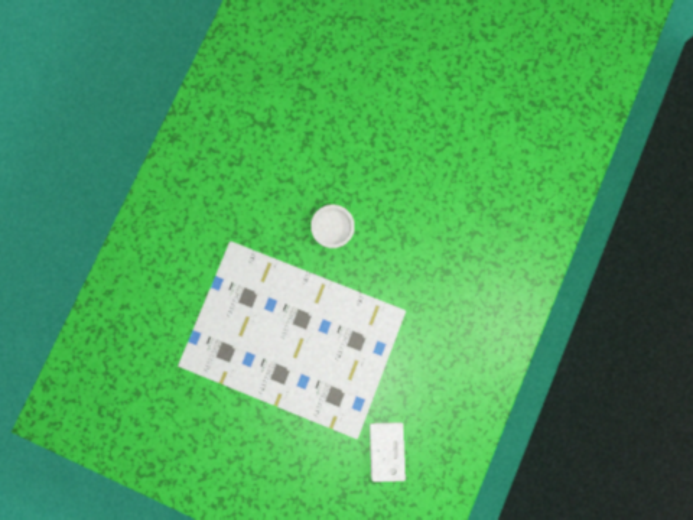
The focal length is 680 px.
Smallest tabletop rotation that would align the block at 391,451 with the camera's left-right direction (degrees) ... 88
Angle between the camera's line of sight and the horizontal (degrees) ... 81
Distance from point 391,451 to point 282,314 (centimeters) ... 26.5
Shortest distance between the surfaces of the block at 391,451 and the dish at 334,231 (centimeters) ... 27.4
